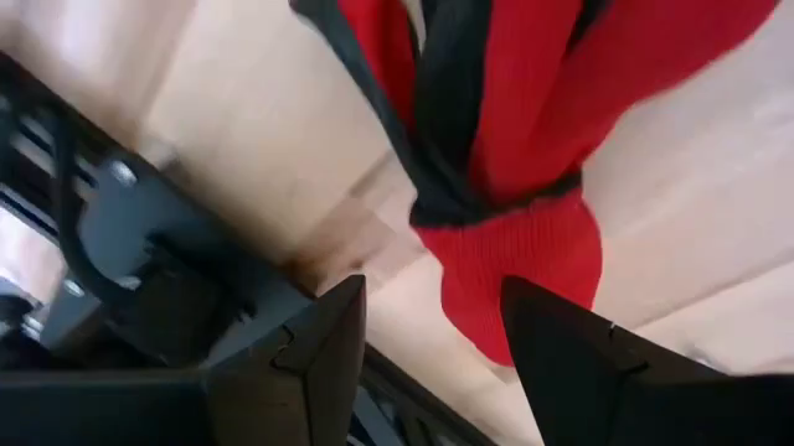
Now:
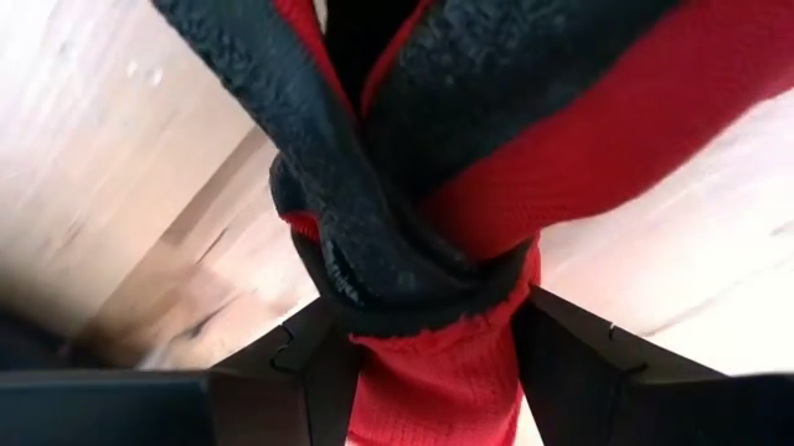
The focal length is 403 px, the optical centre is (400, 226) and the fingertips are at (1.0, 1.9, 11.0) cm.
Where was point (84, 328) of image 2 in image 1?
[288, 258]
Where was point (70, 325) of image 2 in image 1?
[280, 254]
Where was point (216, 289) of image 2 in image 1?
[379, 232]
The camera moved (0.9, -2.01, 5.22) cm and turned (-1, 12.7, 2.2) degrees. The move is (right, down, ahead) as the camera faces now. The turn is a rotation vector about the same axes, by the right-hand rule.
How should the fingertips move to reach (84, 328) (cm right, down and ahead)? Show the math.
Match in image 1: (288, 258)
Lens distortion: small
Without the rotation = (288, 258) rotated by (1, -12.7, -2.2) degrees = (185, 260)
Shift in x = 185 - 84 = 101 px
Pixels from centre = 185 - 400 = -215 px
Depth = (focal length · move right - pixels from centre · move ahead) / shift = (403 · 0.9 - (-215) · 5.22) / 101 = (362.7 - (-1122.3)) / 101 = 1485 / 101 = 14.7 cm
Right of the camera ≈ -11.7 cm
Down from the camera ≈ 3.8 cm
Offset = (right, down, depth) - fingertips = (-11.7, 3.8, 14.7) - (1.0, 1.9, 11.0) = (-12.7, 1.9, 3.7) cm
Is that point where the fingertips would close? no
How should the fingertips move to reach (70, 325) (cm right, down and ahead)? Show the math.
Match in image 1: (280, 254)
Lens distortion: small
Without the rotation = (280, 254) rotated by (1, -12.7, -2.2) degrees = (175, 256)
Shift in x = 175 - 70 = 105 px
Pixels from centre = 175 - 400 = -225 px
Depth = (focal length · move right - pixels from centre · move ahead) / shift = (403 · 0.9 - (-225) · 5.22) / 105 = (362.7 - (-1174.5)) / 105 = 1537.2 / 105 = 14.6 cm
Right of the camera = (x - centre x) · depth / focal length = (70 - 400) · 14.6 / 403 = -12.0 cm
Down from the camera = (y - centre y) · depth / focal length = (325 - 226) · 14.6 / 403 = 3.6 cm
Offset = (right, down, depth) - fingertips = (-12.0, 3.6, 14.6) - (1.0, 1.9, 11.0) = (-13.0, 1.7, 3.6) cm
Is that point where the fingertips would close? no
